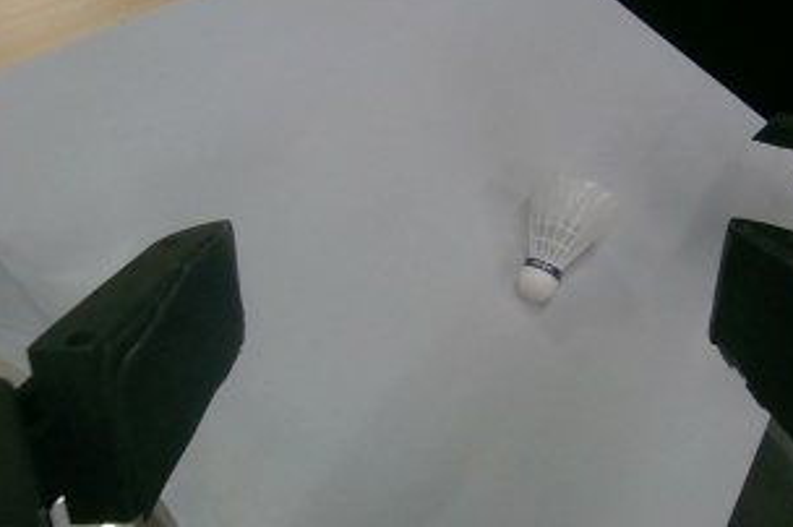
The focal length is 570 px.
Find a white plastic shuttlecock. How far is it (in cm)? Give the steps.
Pixel: (572, 207)
Edge pixels: (520, 271), (594, 183)
Span in pixels = √((594 - 520)² + (271 - 183)²) = 115 px
Actual span ≈ 7.3 cm
Distance = focal length · actual span / span in pixels = 570 · 7.3 / 115 = 36.2 cm
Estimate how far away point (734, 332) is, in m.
0.087
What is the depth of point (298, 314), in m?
0.318
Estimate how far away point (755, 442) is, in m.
0.369
